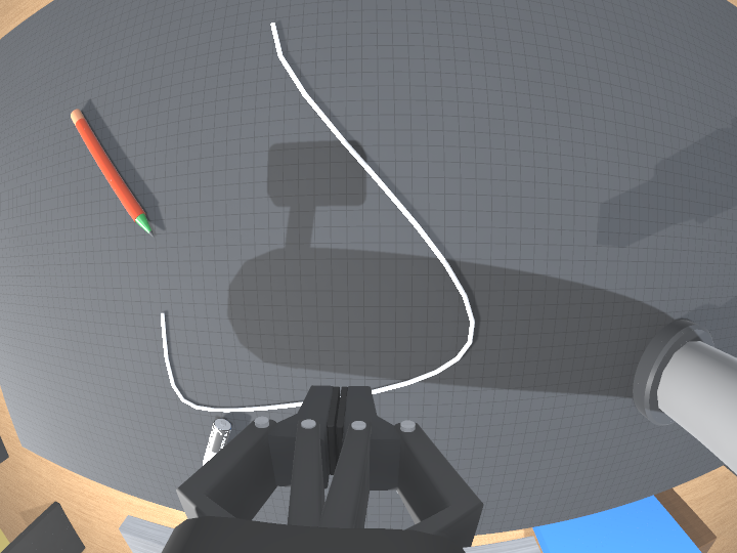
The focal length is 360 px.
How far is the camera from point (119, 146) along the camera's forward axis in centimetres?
21.4

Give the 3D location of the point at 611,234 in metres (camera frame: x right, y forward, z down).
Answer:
(0.169, 0.207, -0.030)

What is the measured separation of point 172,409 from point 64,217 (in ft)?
0.623

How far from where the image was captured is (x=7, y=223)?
23.1 centimetres

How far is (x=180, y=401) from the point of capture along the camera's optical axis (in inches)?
9.55

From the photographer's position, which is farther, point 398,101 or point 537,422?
point 537,422

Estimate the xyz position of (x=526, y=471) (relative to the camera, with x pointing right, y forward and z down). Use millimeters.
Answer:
(128, 237, 157)

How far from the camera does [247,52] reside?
0.658 feet

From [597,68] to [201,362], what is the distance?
0.361 metres

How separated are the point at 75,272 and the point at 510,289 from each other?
0.343m

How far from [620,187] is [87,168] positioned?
0.409 m

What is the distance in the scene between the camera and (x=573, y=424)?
229mm

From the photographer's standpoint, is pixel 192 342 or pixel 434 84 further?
pixel 192 342

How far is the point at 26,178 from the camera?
22.2cm

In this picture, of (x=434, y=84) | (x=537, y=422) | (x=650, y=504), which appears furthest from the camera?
(x=650, y=504)

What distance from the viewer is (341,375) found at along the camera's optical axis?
23.1 cm

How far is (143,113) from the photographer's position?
0.688 feet
